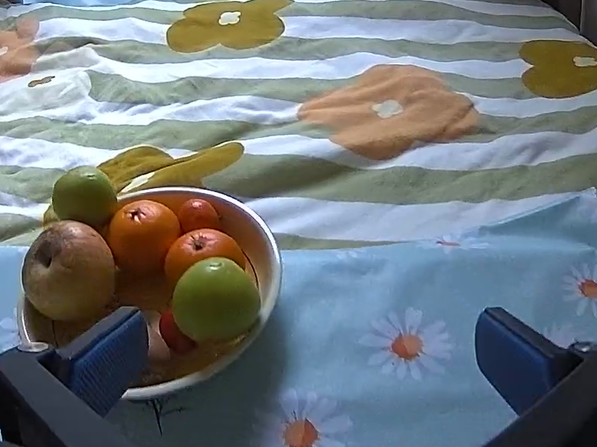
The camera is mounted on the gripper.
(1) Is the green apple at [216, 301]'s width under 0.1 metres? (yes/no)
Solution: yes
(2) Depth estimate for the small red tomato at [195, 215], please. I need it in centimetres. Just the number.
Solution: 44.8
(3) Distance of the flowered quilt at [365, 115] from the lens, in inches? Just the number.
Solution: 36.1
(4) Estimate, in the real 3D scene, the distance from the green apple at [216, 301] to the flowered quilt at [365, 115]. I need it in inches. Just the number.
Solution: 24.5
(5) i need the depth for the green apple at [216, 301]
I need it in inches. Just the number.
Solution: 13.5
